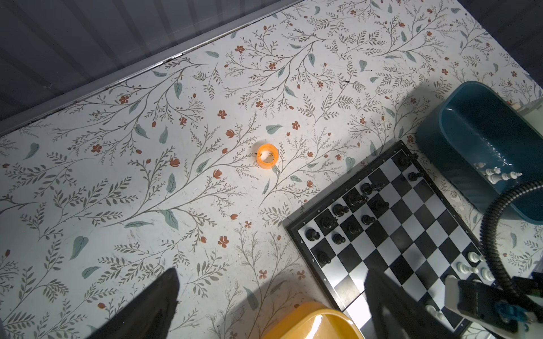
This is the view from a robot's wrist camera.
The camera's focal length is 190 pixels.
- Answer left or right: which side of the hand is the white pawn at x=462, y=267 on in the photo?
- Right.
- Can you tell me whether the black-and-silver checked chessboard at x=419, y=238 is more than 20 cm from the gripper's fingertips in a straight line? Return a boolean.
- True
